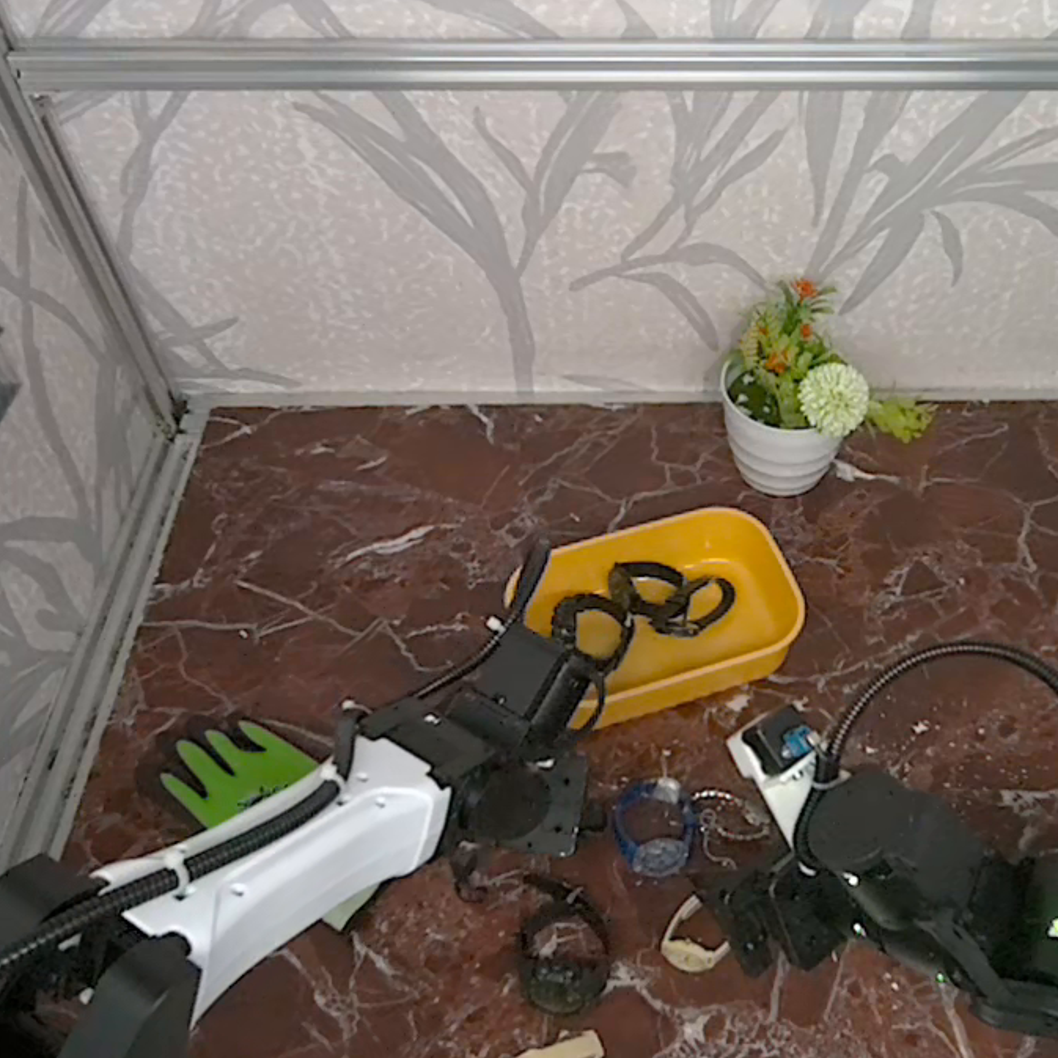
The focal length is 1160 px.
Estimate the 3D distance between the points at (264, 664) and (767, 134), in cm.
65.4
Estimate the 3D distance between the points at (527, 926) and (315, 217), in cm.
67.0
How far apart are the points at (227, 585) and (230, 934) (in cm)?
66.5
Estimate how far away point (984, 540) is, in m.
1.120
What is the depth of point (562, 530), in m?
1.135
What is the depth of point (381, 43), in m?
0.957
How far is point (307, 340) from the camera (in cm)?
121.4
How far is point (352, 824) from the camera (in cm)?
55.3
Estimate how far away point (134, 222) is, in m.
1.096
